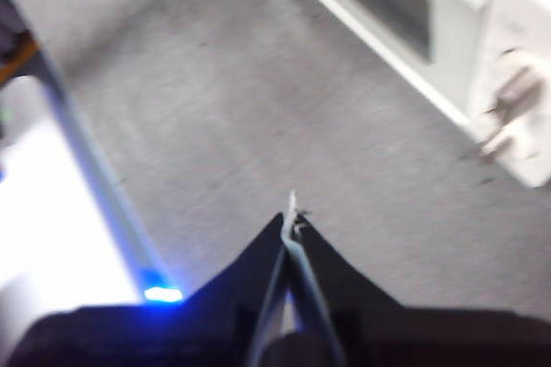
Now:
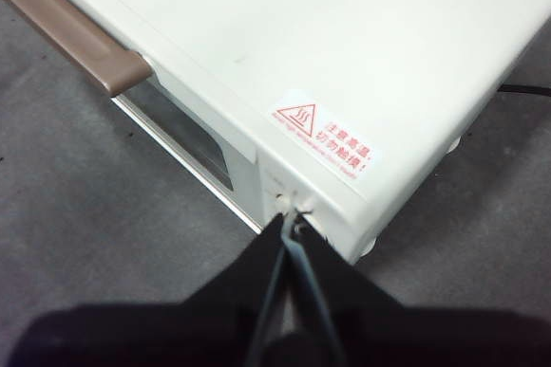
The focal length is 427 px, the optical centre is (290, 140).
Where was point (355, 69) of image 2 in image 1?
out of view
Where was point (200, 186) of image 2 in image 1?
[387, 69]
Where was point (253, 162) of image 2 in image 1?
[478, 8]
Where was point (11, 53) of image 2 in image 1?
out of view
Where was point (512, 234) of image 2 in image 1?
out of view
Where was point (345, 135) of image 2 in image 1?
out of view
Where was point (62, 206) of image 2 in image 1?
[255, 86]
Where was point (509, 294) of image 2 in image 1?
out of view
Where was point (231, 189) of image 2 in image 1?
[429, 63]
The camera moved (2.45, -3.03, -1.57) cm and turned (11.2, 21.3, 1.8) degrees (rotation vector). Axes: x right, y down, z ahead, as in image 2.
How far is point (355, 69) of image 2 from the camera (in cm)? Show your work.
Same point in image 1: out of view, so can't triangulate
Depth ~ 21.2 cm
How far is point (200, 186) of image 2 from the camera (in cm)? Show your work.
Same point in image 1: (387, 69)
Lens distortion: small
Without the rotation = (387, 69) rotated by (-11.2, -21.3, -1.8) degrees = (225, 154)
Shift in y = 154 - 186 = -32 px
Pixels from centre = 154 - 140 = 14 px
Depth = (focal length * move down - pixels from centre * move ahead) / shift = (427 * (-3.03) - 14 * (-1.57)) / (-32) = (-1293.81 - (-21.98)) / (-32) = -1271.83 / (-32) = 39.7 cm
